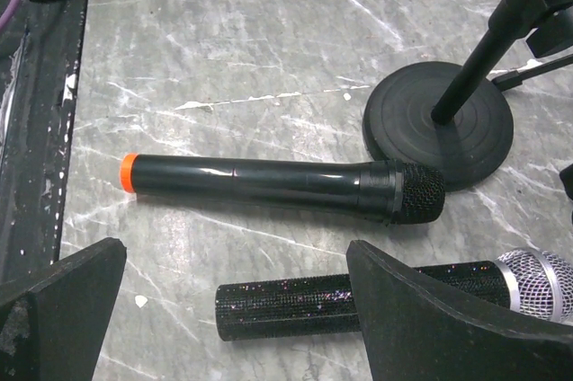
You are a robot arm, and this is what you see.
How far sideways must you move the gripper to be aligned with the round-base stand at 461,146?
Something like 16.9 centimeters to the right.
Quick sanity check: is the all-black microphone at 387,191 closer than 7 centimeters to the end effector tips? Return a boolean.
false
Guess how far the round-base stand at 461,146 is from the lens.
The round-base stand at 461,146 sits about 29.7 centimeters away.
